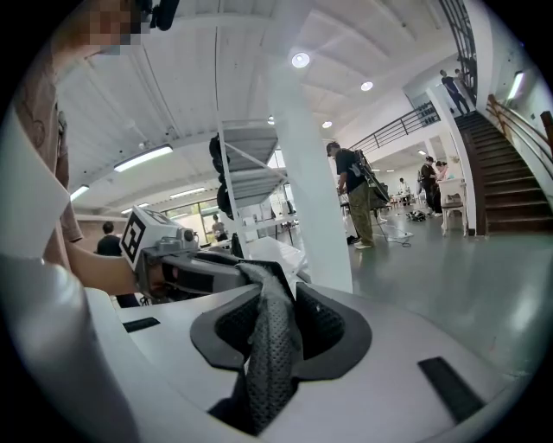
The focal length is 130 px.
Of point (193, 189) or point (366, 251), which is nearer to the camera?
point (366, 251)

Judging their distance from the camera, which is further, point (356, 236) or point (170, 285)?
point (356, 236)

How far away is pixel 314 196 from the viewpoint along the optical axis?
81.6cm

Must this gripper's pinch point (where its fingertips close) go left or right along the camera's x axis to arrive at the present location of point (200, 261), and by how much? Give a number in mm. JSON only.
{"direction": "left", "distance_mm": 81}

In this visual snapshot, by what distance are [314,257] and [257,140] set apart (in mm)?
1192

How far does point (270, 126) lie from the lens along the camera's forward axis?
1.01 meters

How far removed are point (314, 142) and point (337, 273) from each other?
94.0cm

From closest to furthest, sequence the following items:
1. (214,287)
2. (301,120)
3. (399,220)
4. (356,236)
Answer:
(214,287) → (301,120) → (356,236) → (399,220)

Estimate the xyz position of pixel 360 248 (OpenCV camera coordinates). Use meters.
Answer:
(1.191, 0.433, 1.781)

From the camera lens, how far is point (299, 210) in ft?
3.02

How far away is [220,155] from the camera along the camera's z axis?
864mm

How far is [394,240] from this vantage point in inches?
65.37

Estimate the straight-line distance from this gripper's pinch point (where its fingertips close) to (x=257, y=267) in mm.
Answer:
25

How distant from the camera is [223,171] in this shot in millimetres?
1034

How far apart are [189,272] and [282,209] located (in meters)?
6.23

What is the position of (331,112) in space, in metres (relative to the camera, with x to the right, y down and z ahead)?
(2.238, -4.875, 4.735)

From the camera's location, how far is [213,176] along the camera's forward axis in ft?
12.23

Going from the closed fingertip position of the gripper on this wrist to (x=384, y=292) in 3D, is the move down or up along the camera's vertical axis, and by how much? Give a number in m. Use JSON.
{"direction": "down", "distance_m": 0.520}

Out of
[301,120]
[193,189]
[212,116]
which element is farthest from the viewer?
[193,189]

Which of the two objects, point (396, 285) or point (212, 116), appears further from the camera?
point (212, 116)

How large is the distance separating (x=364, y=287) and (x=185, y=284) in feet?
4.23

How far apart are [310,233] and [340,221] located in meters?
0.22

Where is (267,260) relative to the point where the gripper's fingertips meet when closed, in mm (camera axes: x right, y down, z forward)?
(-152, 382, 1277)

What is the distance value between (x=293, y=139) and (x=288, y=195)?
223.24 inches

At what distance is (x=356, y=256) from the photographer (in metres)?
1.59

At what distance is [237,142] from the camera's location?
109.8 centimetres

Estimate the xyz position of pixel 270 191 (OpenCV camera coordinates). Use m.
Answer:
(-0.157, -0.403, 1.811)
